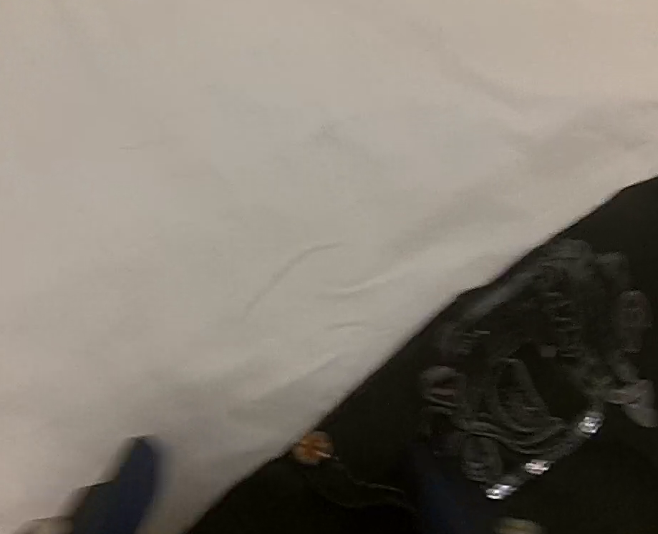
Question: Estimate how far from the lens the point at (3, 409) is. Measure in millimeters. Just the number.
Answer: 104

Question: Looking at this photo, is the point at (21, 384) or the point at (533, 31) farther from where the picture was taken?
Answer: point at (533, 31)

Question: How far would I have to move to get from the point at (21, 384) to the point at (342, 316) in a straight line, in millimeters? Just the number.
Answer: 101

Question: Relative to the camera, is the point at (46, 402) nearer than the point at (209, 71)? Write 1 for yes and 0 for no.
Answer: 1

Question: In terms of distance from the camera, does the point at (342, 316) exceed the point at (541, 50)? Write 1 for yes and 0 for no.
Answer: 0

Question: how far between the point at (3, 409) and the point at (46, 402)
Measure in millimeters. Just the number.
Answer: 17

